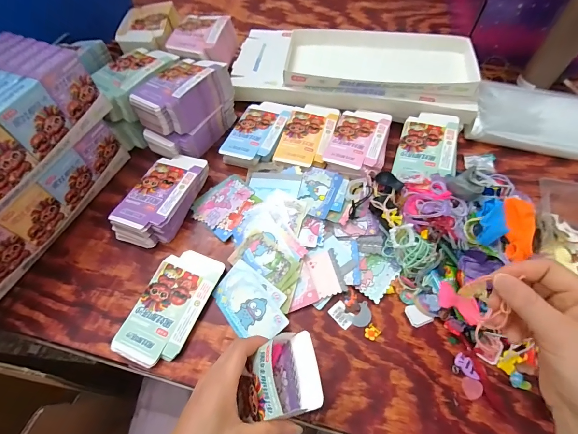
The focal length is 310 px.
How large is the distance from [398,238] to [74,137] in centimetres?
47.3

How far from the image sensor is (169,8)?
606 millimetres

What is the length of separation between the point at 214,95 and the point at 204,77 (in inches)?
1.40

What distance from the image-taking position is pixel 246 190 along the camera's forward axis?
495mm

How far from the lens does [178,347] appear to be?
14.90 inches

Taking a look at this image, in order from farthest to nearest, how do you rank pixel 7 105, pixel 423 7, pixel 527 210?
1. pixel 423 7
2. pixel 527 210
3. pixel 7 105

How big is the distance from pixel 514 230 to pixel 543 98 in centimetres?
33.0

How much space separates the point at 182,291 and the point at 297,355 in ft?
0.635

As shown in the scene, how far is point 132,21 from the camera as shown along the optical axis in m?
0.571

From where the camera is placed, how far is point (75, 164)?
17.51 inches

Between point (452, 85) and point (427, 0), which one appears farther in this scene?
point (427, 0)

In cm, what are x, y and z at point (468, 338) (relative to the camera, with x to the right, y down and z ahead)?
(22.2, 15.1, 37.9)

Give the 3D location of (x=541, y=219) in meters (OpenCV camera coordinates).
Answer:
(0.352, 0.004, 0.426)

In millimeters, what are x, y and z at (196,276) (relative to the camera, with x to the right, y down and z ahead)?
(-128, 82, 422)

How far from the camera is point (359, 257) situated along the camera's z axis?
42.9cm

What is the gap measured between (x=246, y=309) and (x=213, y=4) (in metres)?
0.826

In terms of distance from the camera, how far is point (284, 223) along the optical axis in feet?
1.462

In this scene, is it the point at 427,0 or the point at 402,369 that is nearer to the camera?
the point at 402,369

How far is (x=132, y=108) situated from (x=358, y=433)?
55.5 centimetres

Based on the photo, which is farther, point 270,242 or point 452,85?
point 452,85

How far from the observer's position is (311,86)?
21.71 inches

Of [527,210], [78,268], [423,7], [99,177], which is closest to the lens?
[527,210]

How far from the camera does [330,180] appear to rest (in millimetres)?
482
